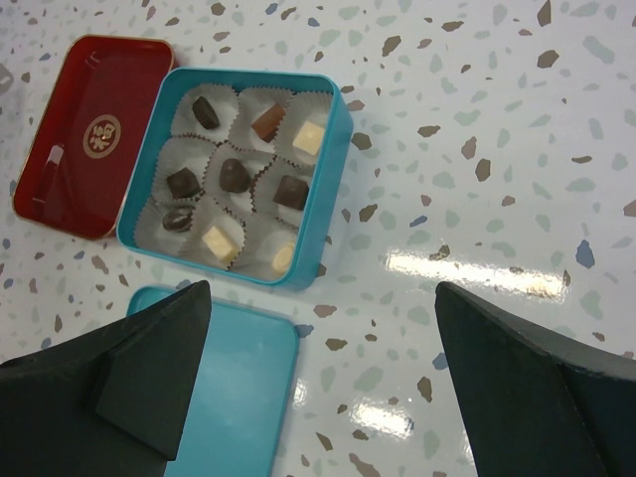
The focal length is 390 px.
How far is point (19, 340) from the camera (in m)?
0.443
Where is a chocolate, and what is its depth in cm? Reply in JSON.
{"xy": [235, 174], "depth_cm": 37.8}
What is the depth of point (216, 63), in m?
0.438
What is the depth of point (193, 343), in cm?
12.9
